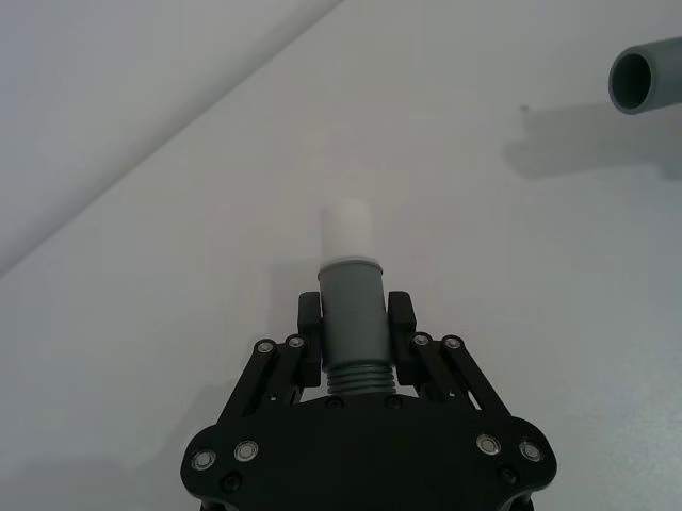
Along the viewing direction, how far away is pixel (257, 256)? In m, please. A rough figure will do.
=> 0.23
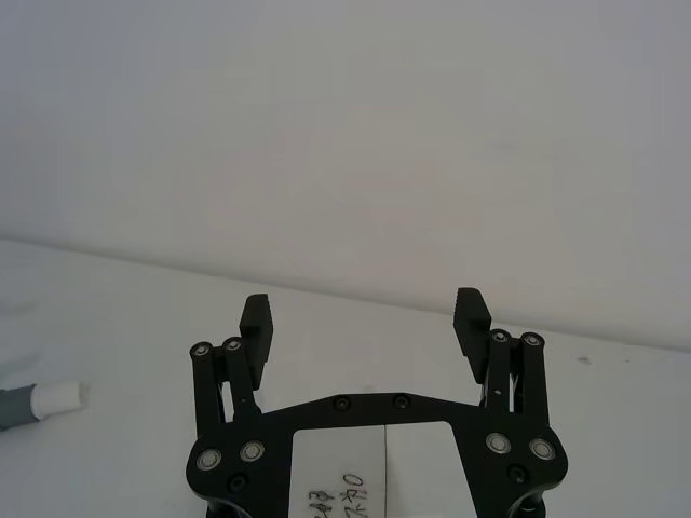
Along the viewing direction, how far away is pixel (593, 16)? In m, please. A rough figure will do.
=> 0.34
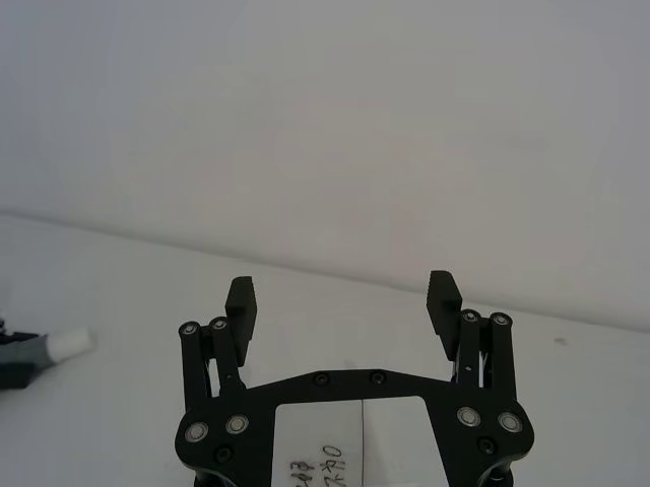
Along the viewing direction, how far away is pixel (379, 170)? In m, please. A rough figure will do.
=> 0.43
